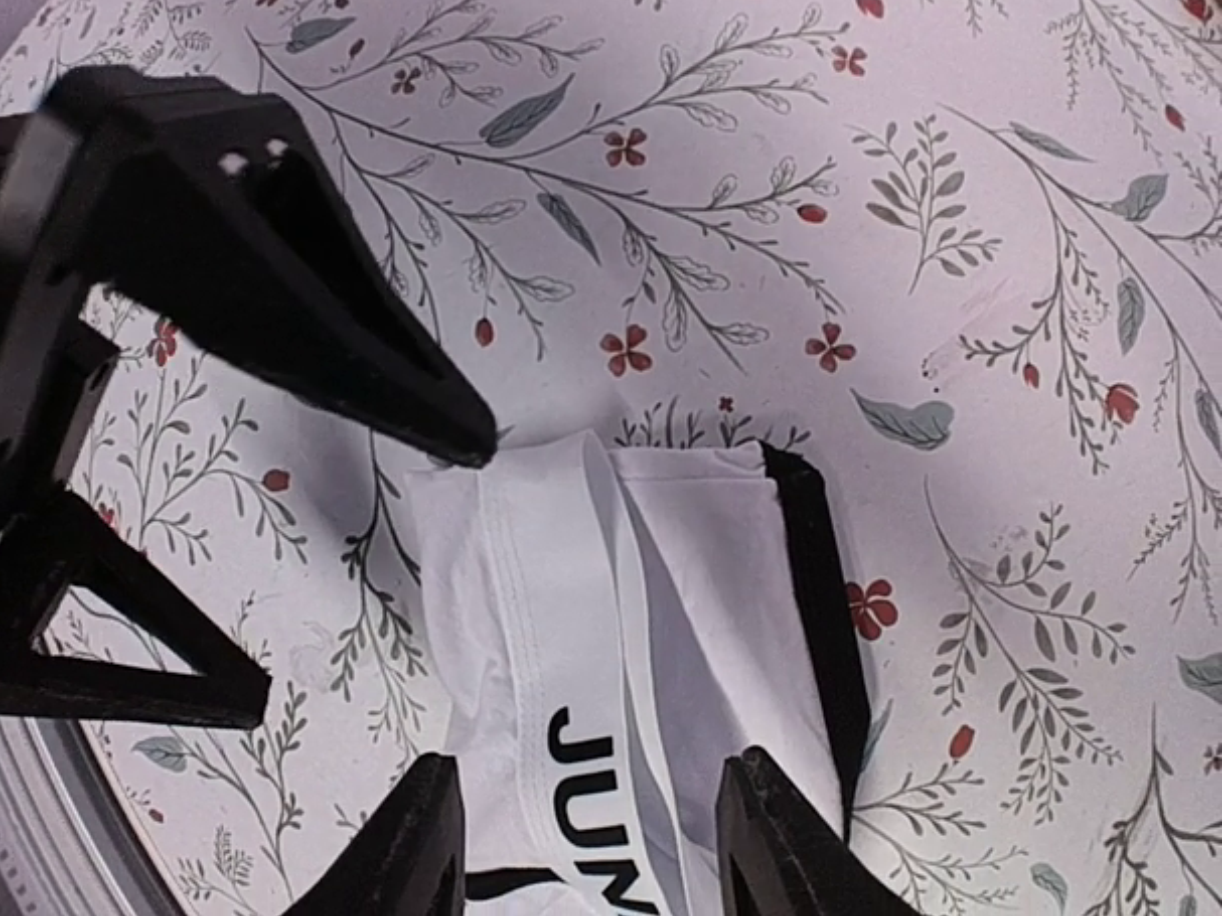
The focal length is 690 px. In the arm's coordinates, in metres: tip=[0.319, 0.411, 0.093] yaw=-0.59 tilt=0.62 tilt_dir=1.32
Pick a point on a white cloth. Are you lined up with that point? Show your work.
White cloth: pixel (570, 550)
Going straight down, the gripper lands at: (648, 691)
Error right in the picture: about -0.022 m
Error up in the picture: about 0.032 m
Picture right, in the arm's axes = (cos(yaw), sin(yaw)) = (cos(-0.59), sin(-0.59)) = (0.831, -0.556)
Picture up, in the arm's axes = (-sin(yaw), cos(yaw)) = (0.556, 0.831)
Move = error right * picture right + error up * picture up = -0.022 * (0.831, -0.556) + 0.032 * (0.556, 0.831) = (0.000, 0.039) m
New position = tip + move = (0.319, 0.411) + (0.000, 0.039) = (0.319, 0.450) m
Distance to move = sqrt(0.000^2 + 0.039^2) = 0.039 m
Lined up (within 0.02 m)? 0.039 >= 0.02, so no
